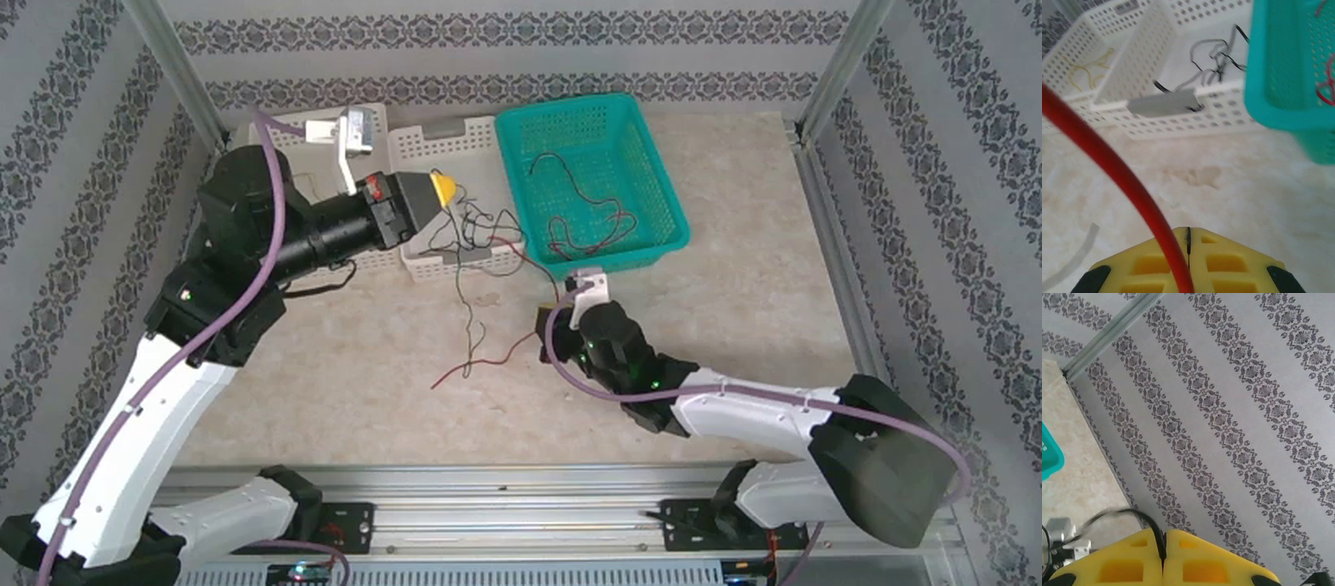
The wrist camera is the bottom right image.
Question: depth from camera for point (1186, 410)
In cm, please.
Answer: 81.0

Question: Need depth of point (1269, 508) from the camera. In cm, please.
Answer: 75.2

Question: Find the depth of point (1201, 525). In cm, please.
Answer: 81.8

